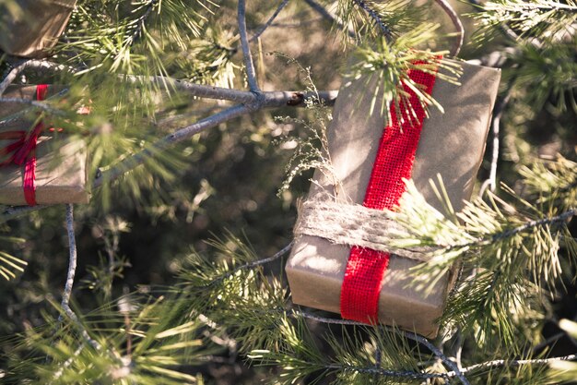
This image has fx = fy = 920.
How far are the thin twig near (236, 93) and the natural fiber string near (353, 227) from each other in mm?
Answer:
150 mm
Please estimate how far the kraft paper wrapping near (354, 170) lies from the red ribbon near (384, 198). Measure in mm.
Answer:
35 mm
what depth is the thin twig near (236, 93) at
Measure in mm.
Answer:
739 mm
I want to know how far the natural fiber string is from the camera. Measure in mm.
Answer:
681 mm
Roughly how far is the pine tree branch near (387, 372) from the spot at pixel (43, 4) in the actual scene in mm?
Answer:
368 mm
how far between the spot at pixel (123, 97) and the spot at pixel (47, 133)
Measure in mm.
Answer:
109 mm
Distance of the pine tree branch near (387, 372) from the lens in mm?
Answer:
681 mm
